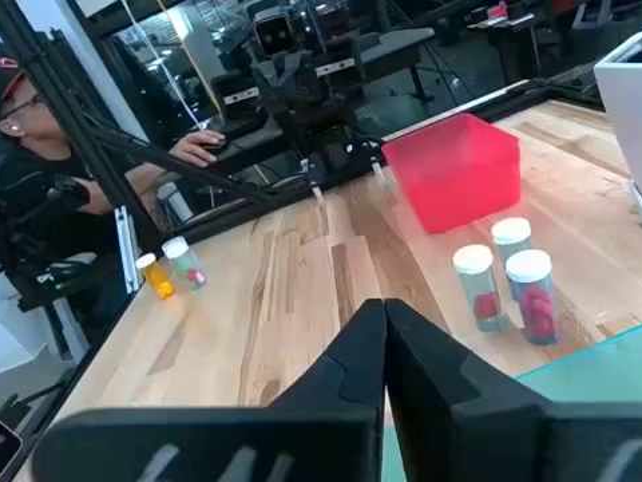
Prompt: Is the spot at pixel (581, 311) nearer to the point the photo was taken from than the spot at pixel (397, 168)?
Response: yes

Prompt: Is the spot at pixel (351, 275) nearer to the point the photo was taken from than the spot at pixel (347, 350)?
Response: no

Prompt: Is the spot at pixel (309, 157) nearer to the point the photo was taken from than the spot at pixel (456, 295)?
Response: no

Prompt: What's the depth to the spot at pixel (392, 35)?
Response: ~118 cm

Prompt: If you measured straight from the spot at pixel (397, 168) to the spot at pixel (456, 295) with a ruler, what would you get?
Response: ~27 cm

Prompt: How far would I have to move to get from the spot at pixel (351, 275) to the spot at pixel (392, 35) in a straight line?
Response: ~95 cm

